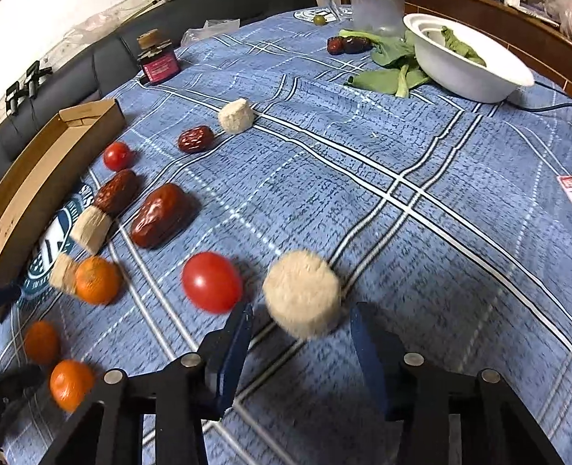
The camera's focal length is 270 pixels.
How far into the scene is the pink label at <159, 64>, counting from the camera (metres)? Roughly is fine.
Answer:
0.33 m
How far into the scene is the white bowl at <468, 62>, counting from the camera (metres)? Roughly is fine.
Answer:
0.15 m
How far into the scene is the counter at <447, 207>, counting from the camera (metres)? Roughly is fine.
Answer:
0.14 m
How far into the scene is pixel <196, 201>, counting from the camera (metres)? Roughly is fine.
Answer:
0.18 m
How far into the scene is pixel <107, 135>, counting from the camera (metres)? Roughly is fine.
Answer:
0.27 m
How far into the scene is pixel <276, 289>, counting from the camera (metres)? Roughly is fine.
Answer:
0.11 m
